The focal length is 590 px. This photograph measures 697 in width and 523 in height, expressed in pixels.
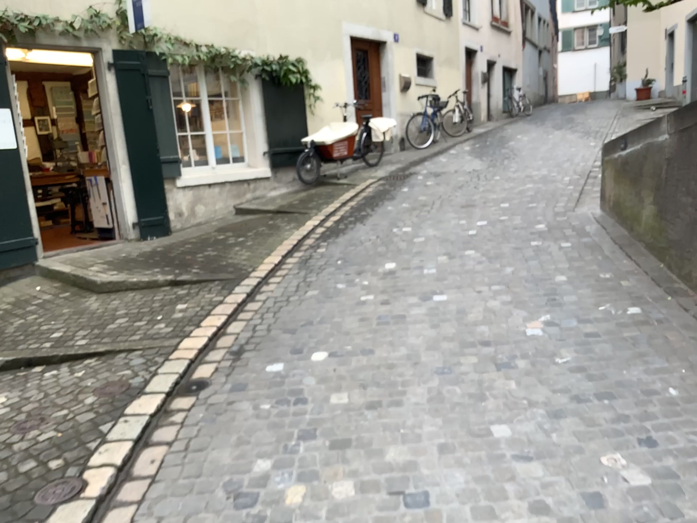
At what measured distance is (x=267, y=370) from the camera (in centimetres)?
347

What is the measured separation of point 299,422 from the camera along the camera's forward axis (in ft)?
9.36

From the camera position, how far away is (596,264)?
4395 mm

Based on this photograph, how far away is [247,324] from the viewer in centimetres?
425

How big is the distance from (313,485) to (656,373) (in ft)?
5.81

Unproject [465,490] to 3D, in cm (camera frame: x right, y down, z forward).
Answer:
(47, 87, 223)

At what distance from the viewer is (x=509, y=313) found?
3.79m

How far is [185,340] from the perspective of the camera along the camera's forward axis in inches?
156

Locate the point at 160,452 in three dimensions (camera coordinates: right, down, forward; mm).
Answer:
(-844, 883, 2719)

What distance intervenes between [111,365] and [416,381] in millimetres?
1948

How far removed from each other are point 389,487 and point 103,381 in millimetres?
1991

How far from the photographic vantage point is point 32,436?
2.91 m

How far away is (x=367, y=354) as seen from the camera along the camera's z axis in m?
3.51

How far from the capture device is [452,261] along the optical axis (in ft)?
16.2

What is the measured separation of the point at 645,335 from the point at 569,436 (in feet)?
3.67

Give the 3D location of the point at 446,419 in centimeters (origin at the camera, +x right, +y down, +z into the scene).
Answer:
(48, 73, 272)

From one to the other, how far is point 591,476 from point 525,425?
406 mm

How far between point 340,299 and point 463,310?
0.99 metres
